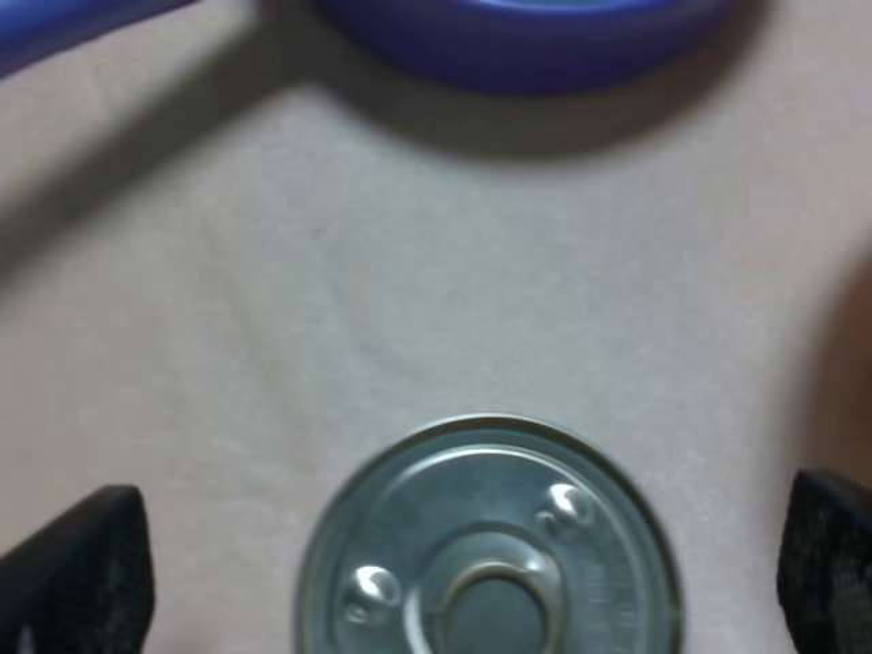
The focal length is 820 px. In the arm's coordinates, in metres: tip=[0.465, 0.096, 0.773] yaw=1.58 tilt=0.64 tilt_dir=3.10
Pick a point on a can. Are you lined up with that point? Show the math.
Can: at (489, 538)
Spot straight below the gripper: (456, 542)
Error right in the image ≈ 0.005 m
Error up in the image ≈ 0.001 m
Image right, in the arm's axes = (cos(yaw), sin(yaw)) = (cos(1.58), sin(1.58)) = (-0.009, 1.000)
Image up, in the arm's axes = (-sin(yaw), cos(yaw)) = (-1.000, -0.009)
Move = error right × image right + error up × image up = 0.005 × (-0.009, 1.000) + 0.001 × (-1.000, -0.009) = (-0.001, 0.005) m
New position = tip + move = (0.465, 0.096) + (-0.001, 0.005) = (0.464, 0.101) m
Distance to move = √((-0.001)² + 0.005²) = 0.005 m
Lined up (within 0.02 m)? 0.005 < 0.02, so yes
